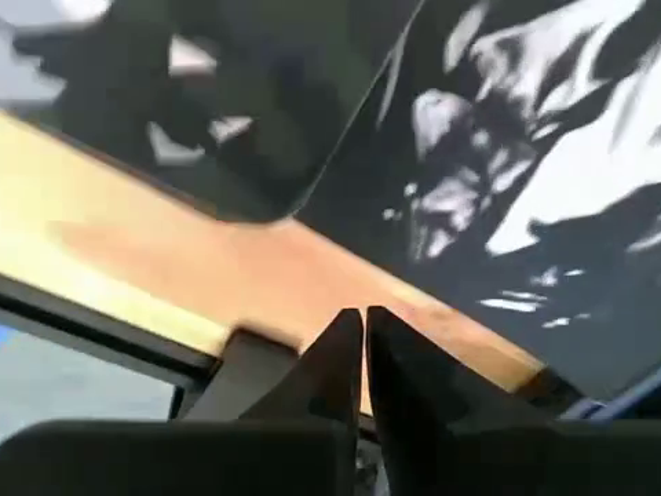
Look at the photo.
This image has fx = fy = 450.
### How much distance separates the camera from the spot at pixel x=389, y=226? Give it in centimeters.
13.3

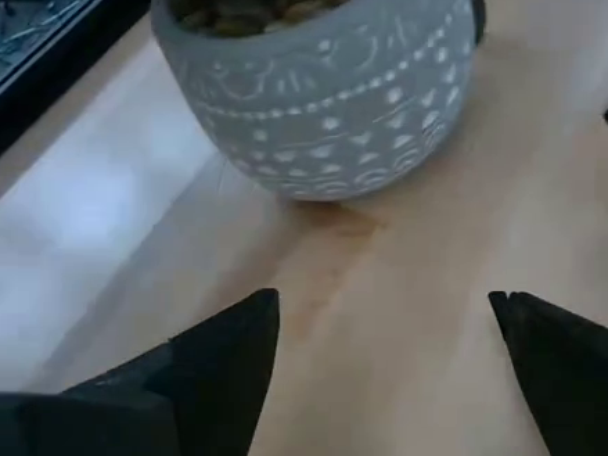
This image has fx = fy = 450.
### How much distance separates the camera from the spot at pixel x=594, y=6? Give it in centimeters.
18.4

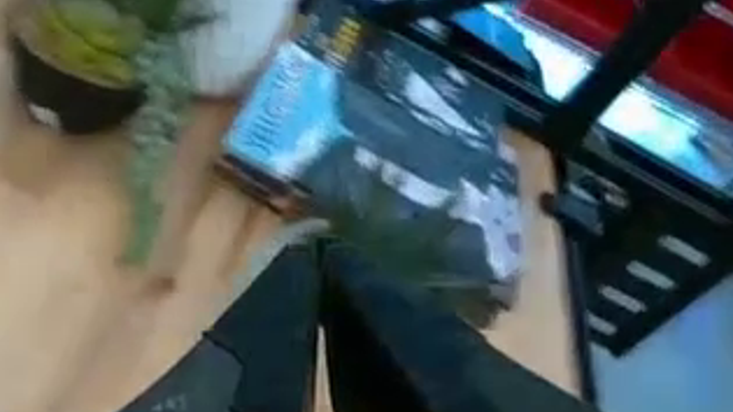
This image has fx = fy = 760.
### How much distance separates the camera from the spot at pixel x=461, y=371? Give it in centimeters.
7.4

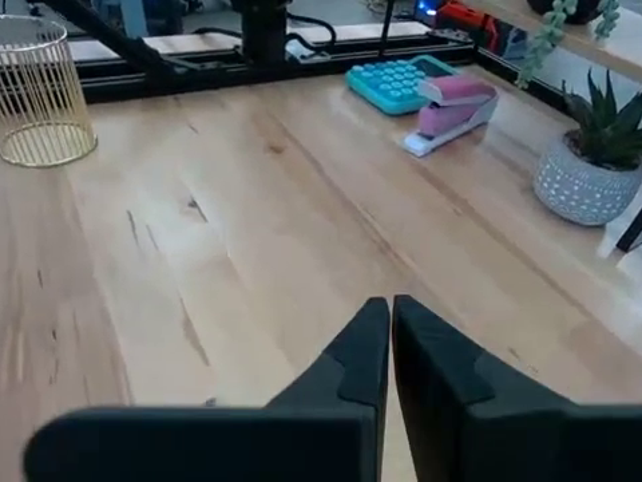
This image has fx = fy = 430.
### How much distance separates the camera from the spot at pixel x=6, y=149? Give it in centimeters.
41.4

